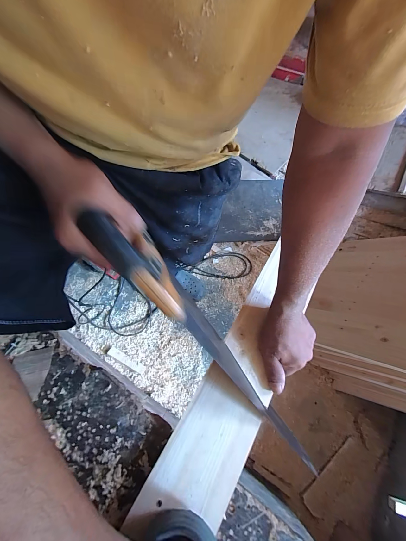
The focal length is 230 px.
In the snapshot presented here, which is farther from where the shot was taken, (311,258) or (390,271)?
(390,271)

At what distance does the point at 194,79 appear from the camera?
0.19 meters

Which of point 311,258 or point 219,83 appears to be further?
point 311,258

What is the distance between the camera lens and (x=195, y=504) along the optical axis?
27.5 centimetres

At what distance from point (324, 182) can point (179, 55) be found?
0.587 ft

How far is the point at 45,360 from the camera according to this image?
32.9 centimetres

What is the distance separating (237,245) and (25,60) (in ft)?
3.94

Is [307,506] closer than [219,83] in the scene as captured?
No

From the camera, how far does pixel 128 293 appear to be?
1.18 metres

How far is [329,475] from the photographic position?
86.2cm

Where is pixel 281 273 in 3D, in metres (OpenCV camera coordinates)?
(0.114, 0.004, 0.337)

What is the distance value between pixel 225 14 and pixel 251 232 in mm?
1247

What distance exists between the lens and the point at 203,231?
55.3 cm

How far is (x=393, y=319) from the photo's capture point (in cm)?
83.4

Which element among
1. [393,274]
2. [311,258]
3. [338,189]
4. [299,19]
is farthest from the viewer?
[393,274]

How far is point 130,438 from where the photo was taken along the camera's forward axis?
311 millimetres

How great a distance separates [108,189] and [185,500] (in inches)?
14.33

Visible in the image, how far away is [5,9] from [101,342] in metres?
1.09

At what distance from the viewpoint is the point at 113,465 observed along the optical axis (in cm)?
29.7

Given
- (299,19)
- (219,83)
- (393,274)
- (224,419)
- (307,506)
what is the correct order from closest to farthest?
(299,19) < (219,83) < (224,419) < (307,506) < (393,274)

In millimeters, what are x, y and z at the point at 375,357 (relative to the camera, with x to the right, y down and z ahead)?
(571, 288, 764)

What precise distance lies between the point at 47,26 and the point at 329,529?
1.29 m

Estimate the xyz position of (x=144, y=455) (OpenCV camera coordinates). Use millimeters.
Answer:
(-77, 245, 305)
